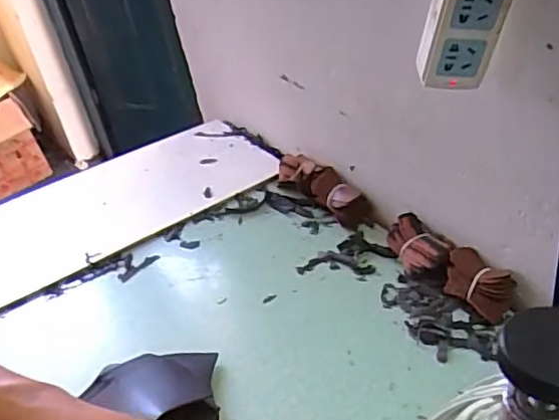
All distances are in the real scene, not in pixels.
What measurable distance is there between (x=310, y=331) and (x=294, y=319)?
0.085ft

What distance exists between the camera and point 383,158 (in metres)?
0.741

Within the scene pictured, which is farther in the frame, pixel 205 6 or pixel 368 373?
pixel 205 6

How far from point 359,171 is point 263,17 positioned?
351mm

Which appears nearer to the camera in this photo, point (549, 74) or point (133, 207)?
point (549, 74)

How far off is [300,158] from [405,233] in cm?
22.1

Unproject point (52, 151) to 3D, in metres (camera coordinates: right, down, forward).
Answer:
(-1.016, -0.258, 2.789)

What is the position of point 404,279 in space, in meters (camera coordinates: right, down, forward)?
(0.144, 0.080, 0.685)

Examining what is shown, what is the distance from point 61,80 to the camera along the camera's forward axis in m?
2.632

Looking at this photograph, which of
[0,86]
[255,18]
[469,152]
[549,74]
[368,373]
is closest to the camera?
[549,74]

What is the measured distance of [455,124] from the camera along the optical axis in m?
0.638

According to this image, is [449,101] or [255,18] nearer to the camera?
[449,101]

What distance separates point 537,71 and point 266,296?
0.365 meters

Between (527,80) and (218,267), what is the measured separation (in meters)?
0.416

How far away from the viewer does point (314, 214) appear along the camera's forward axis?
81.7 centimetres

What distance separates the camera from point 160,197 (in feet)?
2.972

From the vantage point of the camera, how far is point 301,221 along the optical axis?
0.809 m

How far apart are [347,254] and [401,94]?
0.200 m

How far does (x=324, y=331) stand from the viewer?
2.094ft

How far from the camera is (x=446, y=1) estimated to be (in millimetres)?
475

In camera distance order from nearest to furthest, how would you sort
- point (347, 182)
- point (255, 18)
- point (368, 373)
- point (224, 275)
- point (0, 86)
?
1. point (368, 373)
2. point (224, 275)
3. point (347, 182)
4. point (255, 18)
5. point (0, 86)

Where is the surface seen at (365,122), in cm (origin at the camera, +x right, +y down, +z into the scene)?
(10.5, -10.5, 73.8)

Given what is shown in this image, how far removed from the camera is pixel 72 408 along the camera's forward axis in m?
0.263
